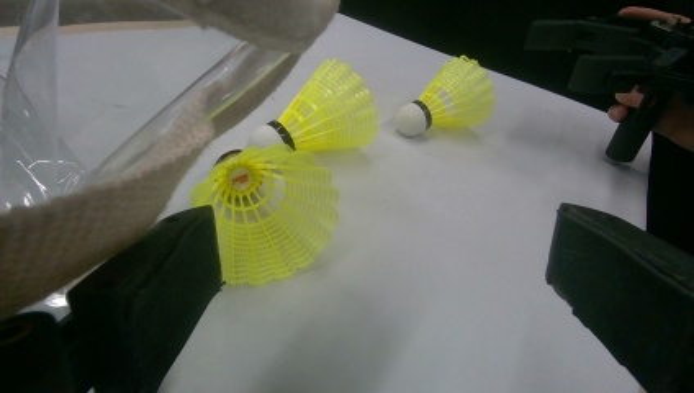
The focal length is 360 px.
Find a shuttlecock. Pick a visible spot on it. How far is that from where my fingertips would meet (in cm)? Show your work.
Where the fingertips would meet: at (379, 217), depth ~ 11.2 cm
Shuttlecock: at (454, 105), depth ~ 29.5 cm
Forward = object depth - fingertip depth = 29.5 - 11.2 = 18.3 cm
Right of the fingertips ~ 8.0 cm
Down from the fingertips ~ -8.2 cm
Straight-line distance = sqrt(forward**2 + right**2 + down**2) = sqrt(18.3**2 + 8.0**2 + (-8.2)**2) = 21.6 cm
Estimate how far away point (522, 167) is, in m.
0.29
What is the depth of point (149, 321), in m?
0.06
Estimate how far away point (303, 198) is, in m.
0.18
